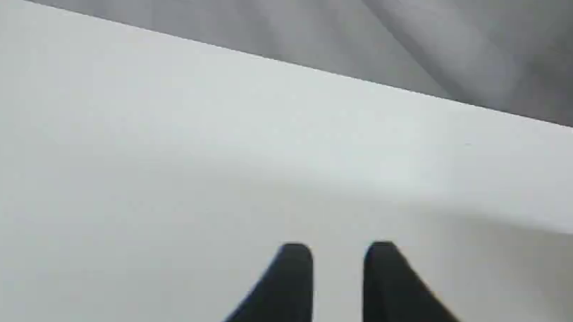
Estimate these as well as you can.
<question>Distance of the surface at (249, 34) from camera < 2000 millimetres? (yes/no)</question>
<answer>Yes</answer>
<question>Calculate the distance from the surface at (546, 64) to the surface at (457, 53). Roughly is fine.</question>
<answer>145 millimetres</answer>
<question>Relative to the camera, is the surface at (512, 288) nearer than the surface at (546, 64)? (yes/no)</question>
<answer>Yes</answer>
